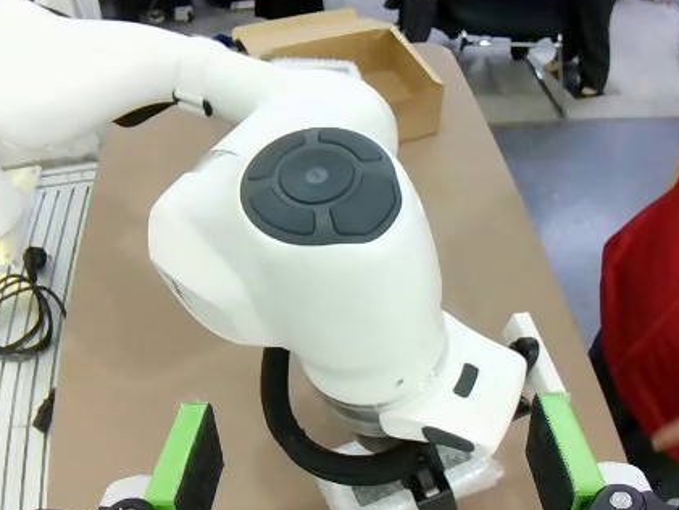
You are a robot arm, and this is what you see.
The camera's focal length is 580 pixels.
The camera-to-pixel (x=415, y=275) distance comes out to 268 mm.
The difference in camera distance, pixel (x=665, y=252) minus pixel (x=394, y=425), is 290 mm.
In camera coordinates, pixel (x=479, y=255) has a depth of 709 mm.
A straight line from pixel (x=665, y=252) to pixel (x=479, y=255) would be 228 mm long.
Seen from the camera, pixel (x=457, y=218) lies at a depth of 749 mm.
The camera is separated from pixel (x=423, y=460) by 369 mm.
